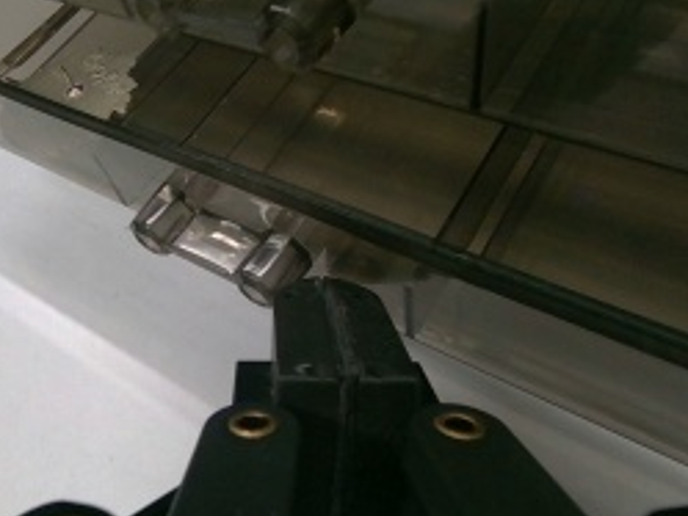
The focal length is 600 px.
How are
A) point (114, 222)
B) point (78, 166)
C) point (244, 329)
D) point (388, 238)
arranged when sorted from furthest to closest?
point (114, 222), point (244, 329), point (78, 166), point (388, 238)

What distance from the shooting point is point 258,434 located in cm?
6.6

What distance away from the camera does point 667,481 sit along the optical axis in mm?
120

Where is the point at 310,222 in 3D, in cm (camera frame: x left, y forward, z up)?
(0.5, 9.1, 0.5)

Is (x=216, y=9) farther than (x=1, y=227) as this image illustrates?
No

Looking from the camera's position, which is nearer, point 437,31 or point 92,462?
point 437,31

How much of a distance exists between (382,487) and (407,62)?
0.197ft

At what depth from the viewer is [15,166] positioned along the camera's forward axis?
0.203 m

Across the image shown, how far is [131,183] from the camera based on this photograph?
0.403ft

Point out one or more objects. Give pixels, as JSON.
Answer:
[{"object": "box", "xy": [570, 144]}, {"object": "clear latch", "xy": [216, 244]}]

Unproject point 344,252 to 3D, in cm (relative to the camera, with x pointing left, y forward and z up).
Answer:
(0.0, 9.3, 0.1)

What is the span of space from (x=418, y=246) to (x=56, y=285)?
0.439 feet

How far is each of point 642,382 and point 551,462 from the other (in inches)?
2.37

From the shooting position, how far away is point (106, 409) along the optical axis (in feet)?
0.491

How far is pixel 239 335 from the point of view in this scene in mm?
155

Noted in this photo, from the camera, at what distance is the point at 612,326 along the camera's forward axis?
0.237 feet

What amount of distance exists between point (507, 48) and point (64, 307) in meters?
0.140

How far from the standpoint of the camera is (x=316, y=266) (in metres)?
0.101
